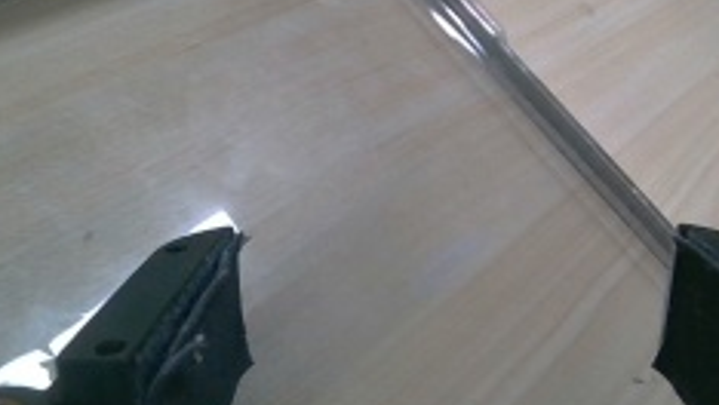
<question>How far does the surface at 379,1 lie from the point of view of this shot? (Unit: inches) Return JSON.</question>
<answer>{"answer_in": 7.2}</answer>
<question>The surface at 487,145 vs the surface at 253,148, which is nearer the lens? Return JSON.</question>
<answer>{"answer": "surface at 253,148"}</answer>
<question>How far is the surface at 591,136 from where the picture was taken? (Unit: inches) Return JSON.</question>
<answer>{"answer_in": 7.6}</answer>
